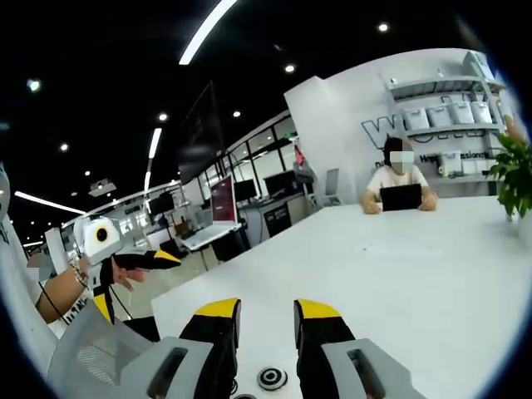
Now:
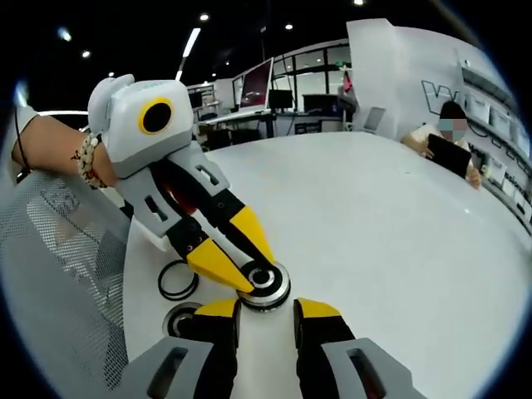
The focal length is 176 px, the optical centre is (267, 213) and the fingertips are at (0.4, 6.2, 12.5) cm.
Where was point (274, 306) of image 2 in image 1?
[279, 387]
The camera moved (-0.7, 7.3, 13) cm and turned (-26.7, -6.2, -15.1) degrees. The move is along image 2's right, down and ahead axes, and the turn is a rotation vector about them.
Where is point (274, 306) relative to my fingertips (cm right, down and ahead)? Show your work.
Match in image 1: (279, 387)
Lens distortion: too large to triangulate
Depth ≈ 11.7 cm
Right of the camera ≈ 0.5 cm
Down from the camera ≈ 6.9 cm
Offset = (right, down, depth) - fingertips = (0.5, 6.9, 11.7) - (0.4, 6.2, 12.5) = (0.1, 0.7, -0.8) cm
Between the fingers? yes
